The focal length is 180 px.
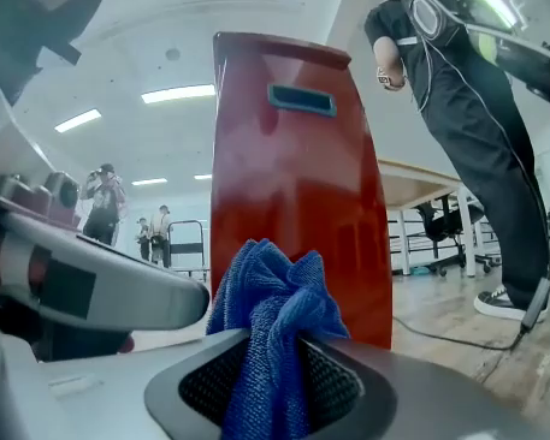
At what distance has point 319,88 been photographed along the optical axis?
0.210 m

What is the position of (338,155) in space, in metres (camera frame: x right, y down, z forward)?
(0.071, -0.074, 0.196)

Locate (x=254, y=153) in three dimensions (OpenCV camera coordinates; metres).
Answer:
(-0.019, -0.063, 0.169)

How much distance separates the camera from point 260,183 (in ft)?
0.501

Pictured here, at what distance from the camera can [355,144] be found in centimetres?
20.3

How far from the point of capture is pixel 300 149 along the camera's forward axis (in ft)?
0.624

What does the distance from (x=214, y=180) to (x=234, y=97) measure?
4.37 inches

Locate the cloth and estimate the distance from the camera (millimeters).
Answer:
[261,338], 91 millimeters

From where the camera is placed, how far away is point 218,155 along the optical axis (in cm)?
17.0

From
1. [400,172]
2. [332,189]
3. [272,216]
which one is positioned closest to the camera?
[272,216]

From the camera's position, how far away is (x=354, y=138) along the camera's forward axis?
0.204m

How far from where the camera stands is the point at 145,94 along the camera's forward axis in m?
2.234

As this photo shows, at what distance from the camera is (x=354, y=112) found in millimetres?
212

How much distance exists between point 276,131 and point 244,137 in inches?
1.37

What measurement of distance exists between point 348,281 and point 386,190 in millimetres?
1317

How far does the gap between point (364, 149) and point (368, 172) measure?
0.098ft

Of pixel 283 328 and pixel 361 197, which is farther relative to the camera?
pixel 361 197

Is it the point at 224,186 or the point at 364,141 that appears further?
the point at 364,141
